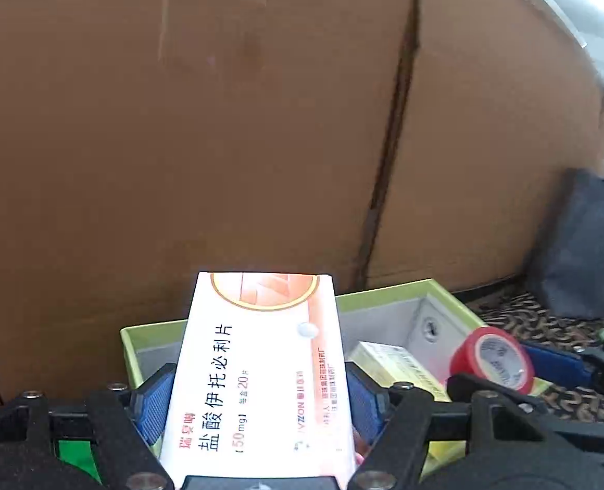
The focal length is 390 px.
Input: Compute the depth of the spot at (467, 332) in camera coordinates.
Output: 310 millimeters
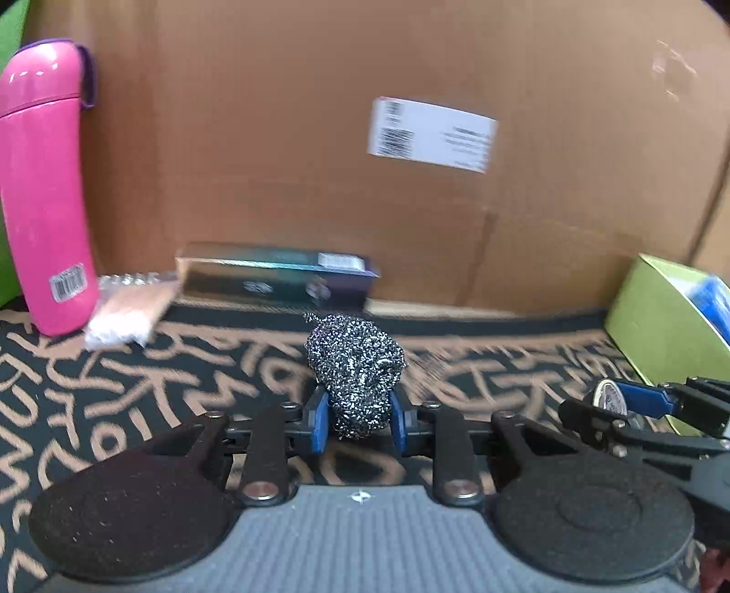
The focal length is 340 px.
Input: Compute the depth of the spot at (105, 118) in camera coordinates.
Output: 167 millimeters
